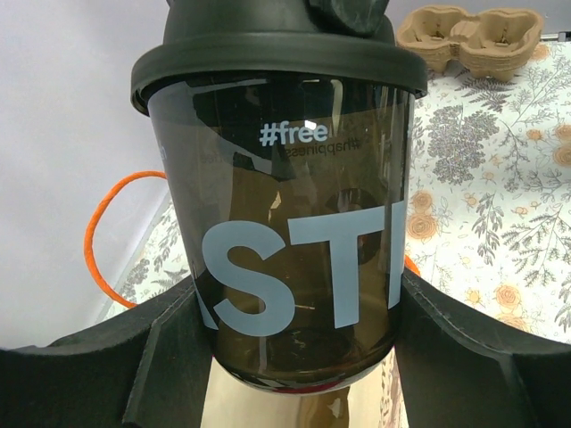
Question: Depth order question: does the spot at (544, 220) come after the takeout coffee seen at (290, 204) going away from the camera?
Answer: Yes

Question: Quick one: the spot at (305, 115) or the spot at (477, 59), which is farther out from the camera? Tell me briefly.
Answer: The spot at (477, 59) is the farther one.

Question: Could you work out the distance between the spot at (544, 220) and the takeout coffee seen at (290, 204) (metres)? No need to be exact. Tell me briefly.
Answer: Looks like 0.50 meters.

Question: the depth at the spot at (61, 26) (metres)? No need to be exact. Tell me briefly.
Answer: About 0.57 meters from the camera.

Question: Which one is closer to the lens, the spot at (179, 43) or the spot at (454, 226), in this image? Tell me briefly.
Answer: The spot at (179, 43) is closest.

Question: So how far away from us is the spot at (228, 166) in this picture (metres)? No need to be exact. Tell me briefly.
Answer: The spot at (228, 166) sits about 0.09 meters away.

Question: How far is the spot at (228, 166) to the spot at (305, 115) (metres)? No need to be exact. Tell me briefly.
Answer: Close to 0.02 meters.

